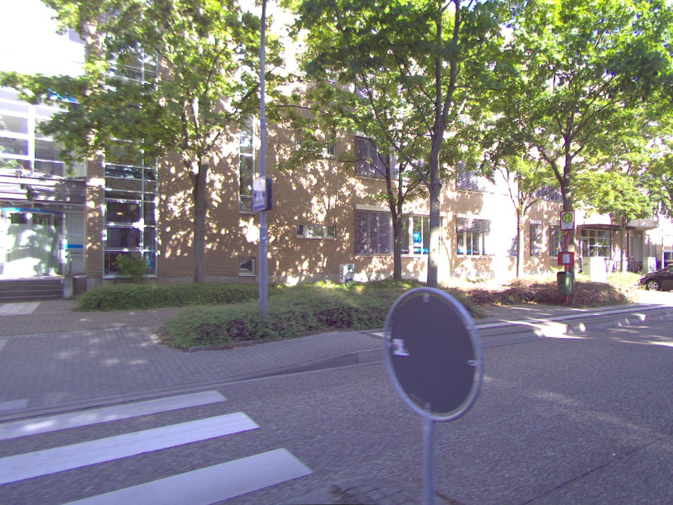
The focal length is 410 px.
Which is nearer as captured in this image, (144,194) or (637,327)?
(637,327)

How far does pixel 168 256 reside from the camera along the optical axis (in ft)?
53.6

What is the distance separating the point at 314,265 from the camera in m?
20.4

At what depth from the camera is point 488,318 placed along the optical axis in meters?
9.90

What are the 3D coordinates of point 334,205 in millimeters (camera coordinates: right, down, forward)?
(-106, -2312, 21083)

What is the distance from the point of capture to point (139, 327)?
27.8 feet

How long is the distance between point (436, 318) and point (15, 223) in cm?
1775

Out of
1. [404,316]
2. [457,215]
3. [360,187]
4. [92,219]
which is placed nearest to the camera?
[404,316]

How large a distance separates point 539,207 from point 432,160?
76.1 ft

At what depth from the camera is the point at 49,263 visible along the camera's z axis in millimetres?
18056

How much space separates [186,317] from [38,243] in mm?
14478

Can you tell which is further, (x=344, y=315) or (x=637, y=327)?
(x=637, y=327)

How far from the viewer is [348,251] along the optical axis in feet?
70.3

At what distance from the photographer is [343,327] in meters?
8.49

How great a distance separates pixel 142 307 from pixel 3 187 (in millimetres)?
11757

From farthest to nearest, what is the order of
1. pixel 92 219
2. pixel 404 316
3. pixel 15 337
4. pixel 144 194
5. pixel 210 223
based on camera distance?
1. pixel 144 194
2. pixel 210 223
3. pixel 92 219
4. pixel 404 316
5. pixel 15 337

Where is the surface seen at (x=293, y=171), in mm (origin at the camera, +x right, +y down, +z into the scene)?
(-2056, -3744, 19878)

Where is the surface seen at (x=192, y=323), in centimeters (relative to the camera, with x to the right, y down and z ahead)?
(-258, 122, 736)

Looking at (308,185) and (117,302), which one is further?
(308,185)

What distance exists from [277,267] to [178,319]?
11.4 m

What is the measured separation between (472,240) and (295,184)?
1349 cm

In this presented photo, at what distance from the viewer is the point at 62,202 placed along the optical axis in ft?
62.3

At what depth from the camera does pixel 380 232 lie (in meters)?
23.4
